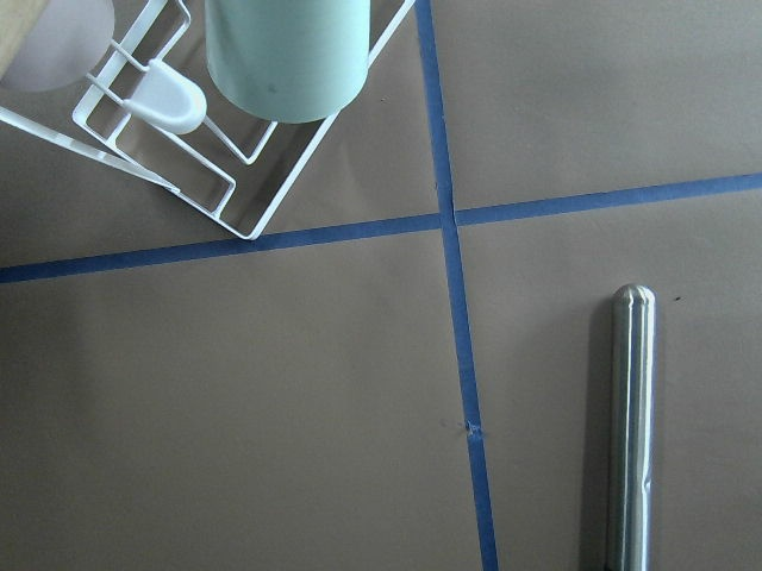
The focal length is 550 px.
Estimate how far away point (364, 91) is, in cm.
34.2
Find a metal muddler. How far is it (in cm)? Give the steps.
Position in the image: (628, 484)
Edges: (612, 427), (651, 428)
Span in the image = sqrt((651 - 612)^2 + (428 - 427)^2) = 39 px
Real span ≈ 2.3 cm
Distance from the camera = focal length * real span / span in the image = 550 * 2.3 / 39 = 32.4 cm
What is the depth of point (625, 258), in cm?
34.4
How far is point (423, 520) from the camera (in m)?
0.350
